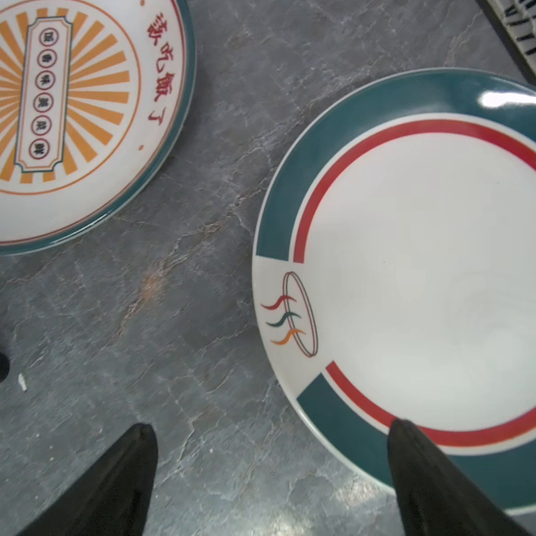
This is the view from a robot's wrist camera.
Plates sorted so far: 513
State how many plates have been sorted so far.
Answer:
So far, 513 plates have been sorted.
How much should the hand move in the plane perpendicular to the gripper's axis to point right at the round green-rimmed plate at (x=448, y=285), in millimeters?
Answer:
97 millimeters right; 5 millimeters up.
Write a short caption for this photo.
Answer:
Two plates on a gray surface
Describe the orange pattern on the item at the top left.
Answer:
Sunburst rays inside a circle
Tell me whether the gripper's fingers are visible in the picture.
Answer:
Yes, two dark fingers show at the bottom edge.
What's the approach-axis offset to the round green-rimmed plate at (x=448, y=285) from the fingertips, in millimeters?
Answer:
77 millimeters.
